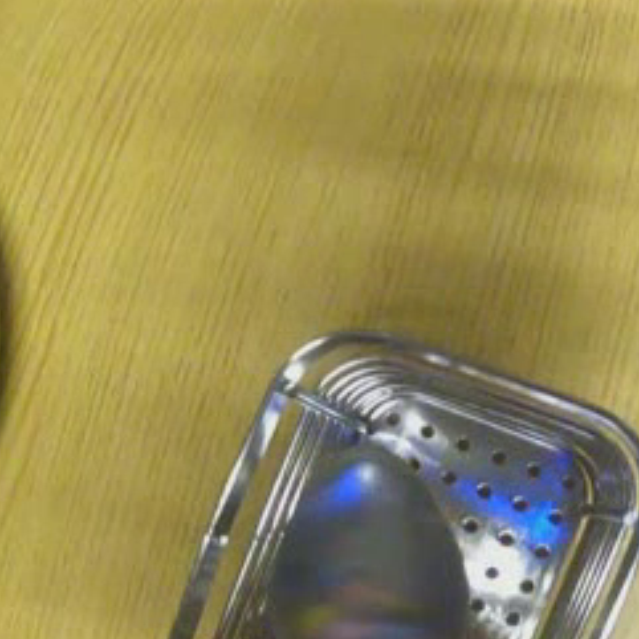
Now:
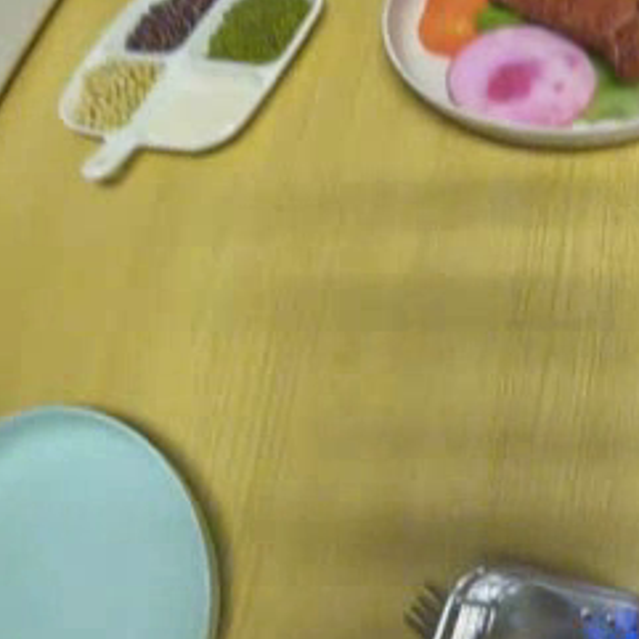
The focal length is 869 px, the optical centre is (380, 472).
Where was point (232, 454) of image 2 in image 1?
[42, 193]
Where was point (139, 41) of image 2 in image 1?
out of view
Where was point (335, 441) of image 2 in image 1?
[176, 188]
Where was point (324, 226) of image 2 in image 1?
out of view
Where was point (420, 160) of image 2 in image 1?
out of view
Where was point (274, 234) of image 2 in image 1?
out of view
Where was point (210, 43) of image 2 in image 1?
out of view
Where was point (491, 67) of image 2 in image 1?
out of view
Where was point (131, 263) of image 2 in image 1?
out of view
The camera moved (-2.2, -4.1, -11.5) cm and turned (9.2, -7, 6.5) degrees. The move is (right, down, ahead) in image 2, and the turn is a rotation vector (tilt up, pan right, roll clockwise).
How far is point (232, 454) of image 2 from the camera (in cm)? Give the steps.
Match in image 1: (42, 193)
Lens distortion: too large to triangulate
Depth by eye ≈ 42.4 cm
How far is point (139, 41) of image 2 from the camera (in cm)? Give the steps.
Match in image 1: out of view, so can't triangulate
Depth by eye ≈ 50.1 cm
